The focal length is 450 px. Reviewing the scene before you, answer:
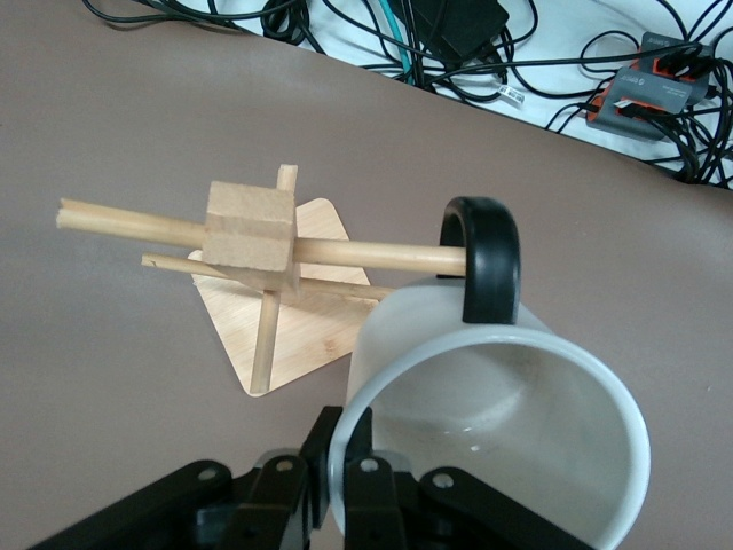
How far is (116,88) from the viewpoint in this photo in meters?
0.462

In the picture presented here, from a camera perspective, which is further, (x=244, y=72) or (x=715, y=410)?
(x=715, y=410)

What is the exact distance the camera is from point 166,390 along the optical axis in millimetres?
442

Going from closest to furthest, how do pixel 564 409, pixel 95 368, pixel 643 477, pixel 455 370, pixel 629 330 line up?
pixel 643 477 → pixel 564 409 → pixel 455 370 → pixel 95 368 → pixel 629 330

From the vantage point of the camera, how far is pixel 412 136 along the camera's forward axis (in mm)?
503

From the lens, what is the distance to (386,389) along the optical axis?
0.195 m

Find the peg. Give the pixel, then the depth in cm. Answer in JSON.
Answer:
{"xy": [344, 250], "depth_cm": 16.5}

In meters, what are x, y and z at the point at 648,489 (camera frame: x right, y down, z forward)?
(0.320, 0.241, 0.505)

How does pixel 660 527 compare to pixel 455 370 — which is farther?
pixel 660 527

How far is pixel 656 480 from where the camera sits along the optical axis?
0.508 metres

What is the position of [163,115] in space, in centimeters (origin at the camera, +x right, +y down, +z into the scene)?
(-21.9, -17.4, 46.7)

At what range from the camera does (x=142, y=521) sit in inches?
3.77

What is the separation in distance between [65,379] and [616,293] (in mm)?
602

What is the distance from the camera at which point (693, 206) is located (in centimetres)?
54.7

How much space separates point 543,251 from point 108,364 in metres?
0.481

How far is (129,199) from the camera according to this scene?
454mm

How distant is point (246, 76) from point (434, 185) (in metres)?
0.239

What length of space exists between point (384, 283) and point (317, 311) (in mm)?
78
